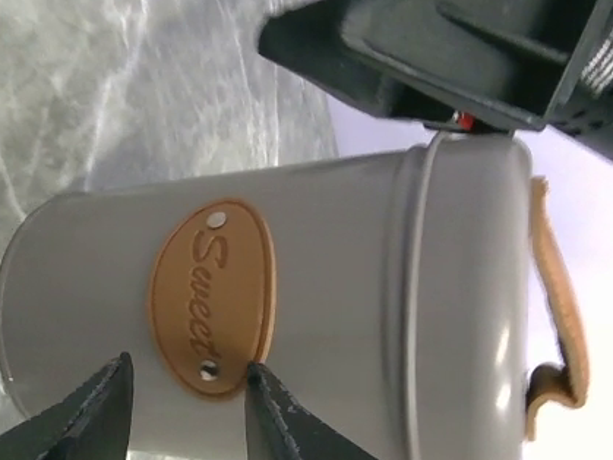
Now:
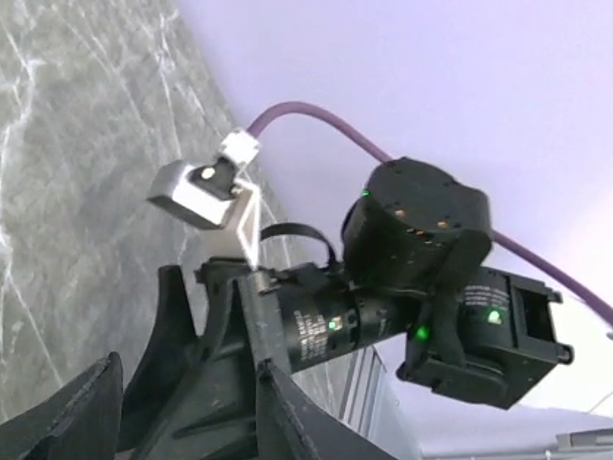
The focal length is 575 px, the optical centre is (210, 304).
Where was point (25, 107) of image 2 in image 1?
[132, 52]
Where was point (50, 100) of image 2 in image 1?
[160, 46]
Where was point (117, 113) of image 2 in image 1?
[227, 76]
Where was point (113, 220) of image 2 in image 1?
hidden
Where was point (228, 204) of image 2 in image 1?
moved
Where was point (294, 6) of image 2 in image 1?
out of view
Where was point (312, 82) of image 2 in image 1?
hidden
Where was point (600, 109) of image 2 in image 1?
out of view
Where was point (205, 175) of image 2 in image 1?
moved
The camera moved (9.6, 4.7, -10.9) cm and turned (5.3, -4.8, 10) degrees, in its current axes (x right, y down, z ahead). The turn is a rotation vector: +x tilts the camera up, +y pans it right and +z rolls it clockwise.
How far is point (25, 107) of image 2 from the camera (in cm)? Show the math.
Match in image 1: (132, 52)
Lens distortion: small
Without the rotation = (132, 52) rotated by (-5.3, 4.8, -10) degrees = (146, 127)
Disparity in x = 146 − 25 = 121 px
Pixels from centre = 146 − 210 = -64 px
Depth = (focal length × move right − pixels from centre × move ahead) / disparity = (575 × 9.6 − (-64) × (-10.9)) / 121 = (5520 − 697.6) / 121 = 4822.4 / 121 = 39.9 cm
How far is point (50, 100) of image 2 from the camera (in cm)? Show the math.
Match in image 1: (160, 46)
Lens distortion: small
Without the rotation = (160, 46) rotated by (-5.3, 4.8, -10) degrees = (171, 117)
Disparity in x = 171 − 50 = 121 px
Pixels from centre = 171 − 210 = -39 px
Depth = (focal length × move right − pixels from centre × move ahead) / disparity = (575 × 9.6 − (-39) × (-10.9)) / 121 = (5520 − 425.1) / 121 = 5094.9 / 121 = 42.1 cm
